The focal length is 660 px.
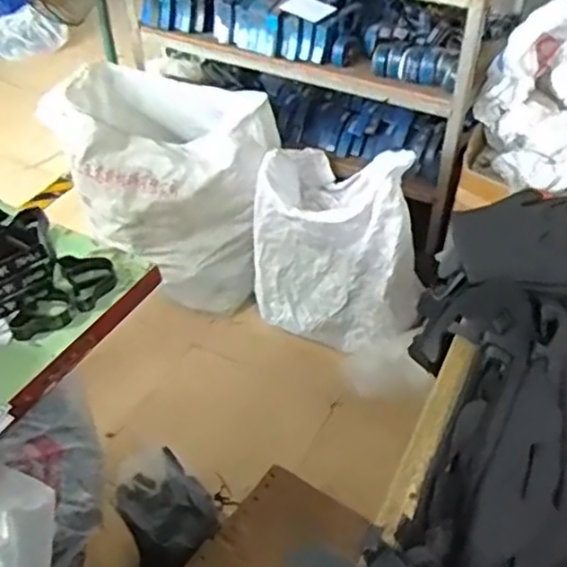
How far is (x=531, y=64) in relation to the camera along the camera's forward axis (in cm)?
168.2

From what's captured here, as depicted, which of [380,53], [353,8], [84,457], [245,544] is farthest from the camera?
[353,8]

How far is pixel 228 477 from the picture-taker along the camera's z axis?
68.36 inches

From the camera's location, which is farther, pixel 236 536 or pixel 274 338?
pixel 274 338

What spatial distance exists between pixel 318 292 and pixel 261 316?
198mm

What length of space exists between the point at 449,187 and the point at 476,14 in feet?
1.522

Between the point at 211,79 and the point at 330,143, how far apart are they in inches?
19.13

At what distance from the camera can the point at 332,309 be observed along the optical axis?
6.580ft

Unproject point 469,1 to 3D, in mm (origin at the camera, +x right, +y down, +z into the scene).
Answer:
(449, -679, 1574)

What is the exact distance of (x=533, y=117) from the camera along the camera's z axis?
176.3 centimetres

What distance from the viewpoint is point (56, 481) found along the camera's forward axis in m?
1.089

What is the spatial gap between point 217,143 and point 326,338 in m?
0.664

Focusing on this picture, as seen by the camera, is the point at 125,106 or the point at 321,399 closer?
the point at 321,399

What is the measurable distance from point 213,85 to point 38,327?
1.385 metres

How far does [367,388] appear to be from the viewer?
1.894m

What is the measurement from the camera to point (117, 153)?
197.3 centimetres

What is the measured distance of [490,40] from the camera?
193.9 centimetres

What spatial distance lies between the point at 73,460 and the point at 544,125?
4.644 ft

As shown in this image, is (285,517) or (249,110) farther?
(249,110)

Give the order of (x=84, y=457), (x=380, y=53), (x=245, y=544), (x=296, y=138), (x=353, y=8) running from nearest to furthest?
1. (x=84, y=457)
2. (x=245, y=544)
3. (x=380, y=53)
4. (x=353, y=8)
5. (x=296, y=138)

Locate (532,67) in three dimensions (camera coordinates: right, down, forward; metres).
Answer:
(0.648, -0.561, 1.692)

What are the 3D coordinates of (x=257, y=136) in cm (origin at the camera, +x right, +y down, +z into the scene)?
(-7.2, -42.3, 191.2)

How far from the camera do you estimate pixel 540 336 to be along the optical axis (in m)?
0.650
